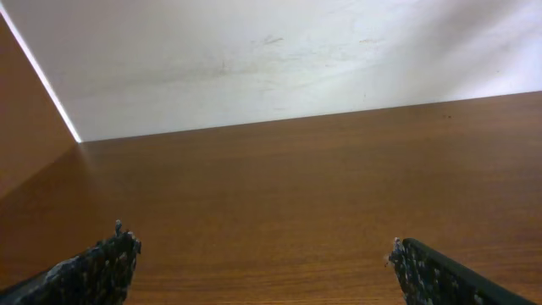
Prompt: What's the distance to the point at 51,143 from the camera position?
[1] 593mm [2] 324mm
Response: [1] 593mm

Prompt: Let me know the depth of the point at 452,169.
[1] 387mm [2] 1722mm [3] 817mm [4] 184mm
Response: [1] 387mm

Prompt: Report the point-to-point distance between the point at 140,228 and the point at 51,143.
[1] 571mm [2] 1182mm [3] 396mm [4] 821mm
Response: [3] 396mm

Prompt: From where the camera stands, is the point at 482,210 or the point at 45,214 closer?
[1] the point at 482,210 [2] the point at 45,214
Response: [1] the point at 482,210

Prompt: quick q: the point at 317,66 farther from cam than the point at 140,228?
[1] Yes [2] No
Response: [1] Yes

